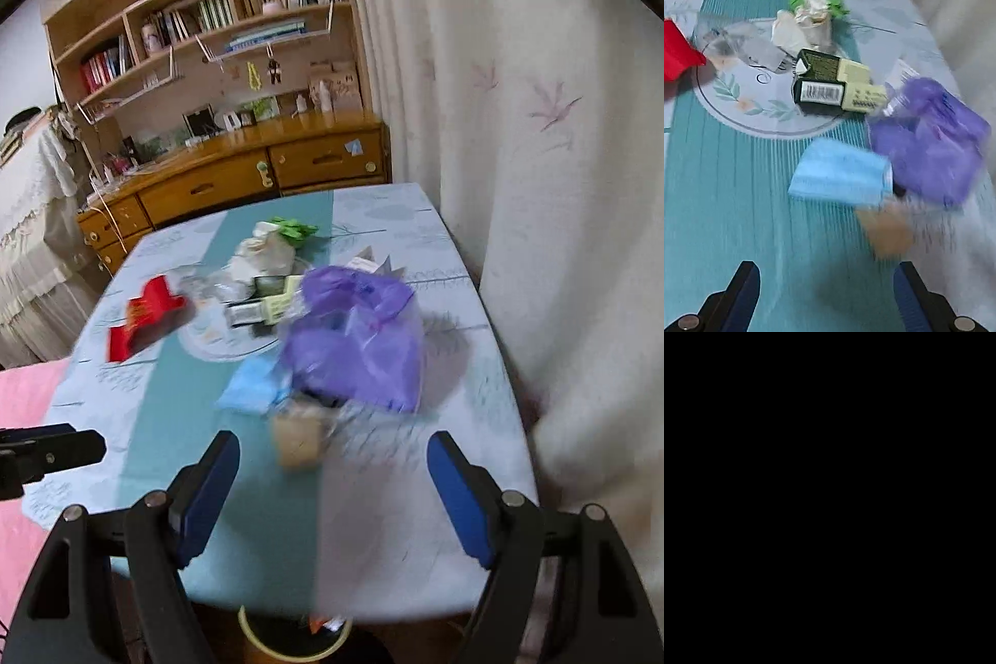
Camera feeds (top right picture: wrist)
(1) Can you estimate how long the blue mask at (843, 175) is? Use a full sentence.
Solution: The longest visible dimension of the blue mask at (843, 175) is 0.09 m.
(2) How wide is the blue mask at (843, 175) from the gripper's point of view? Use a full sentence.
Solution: Edge to edge, the blue mask at (843, 175) spans 0.06 m.
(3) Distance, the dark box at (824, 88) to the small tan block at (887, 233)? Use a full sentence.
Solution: A straight line from the dark box at (824, 88) to the small tan block at (887, 233) would be 0.15 m long.
